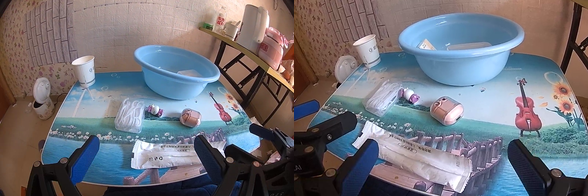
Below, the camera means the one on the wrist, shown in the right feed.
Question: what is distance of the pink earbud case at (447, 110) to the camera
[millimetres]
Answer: 220 millimetres

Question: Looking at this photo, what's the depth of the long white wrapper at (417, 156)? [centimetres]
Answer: 18.4 centimetres

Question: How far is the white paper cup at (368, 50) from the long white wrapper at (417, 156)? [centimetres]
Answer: 34.2 centimetres

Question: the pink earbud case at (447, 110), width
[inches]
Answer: 1.9 inches

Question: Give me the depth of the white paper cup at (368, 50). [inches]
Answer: 15.4 inches

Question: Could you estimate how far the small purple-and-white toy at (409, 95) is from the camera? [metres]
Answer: 0.274 metres

